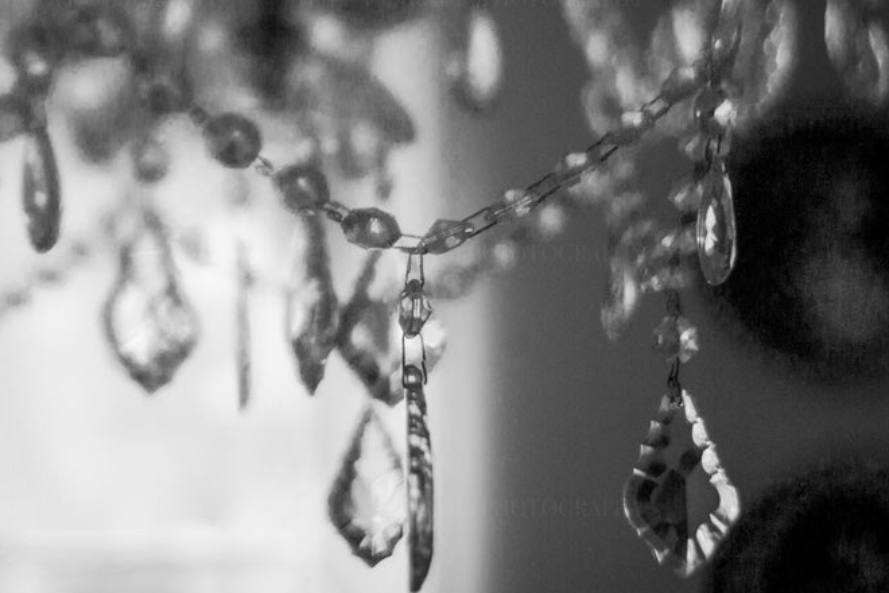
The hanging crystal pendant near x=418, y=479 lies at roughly 43.6 cm from the camera.
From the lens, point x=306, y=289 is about 47.9 cm away.
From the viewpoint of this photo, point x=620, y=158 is 50.3 cm away.
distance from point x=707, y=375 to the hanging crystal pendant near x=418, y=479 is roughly 11.0 cm
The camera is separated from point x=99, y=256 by 48.1 cm.
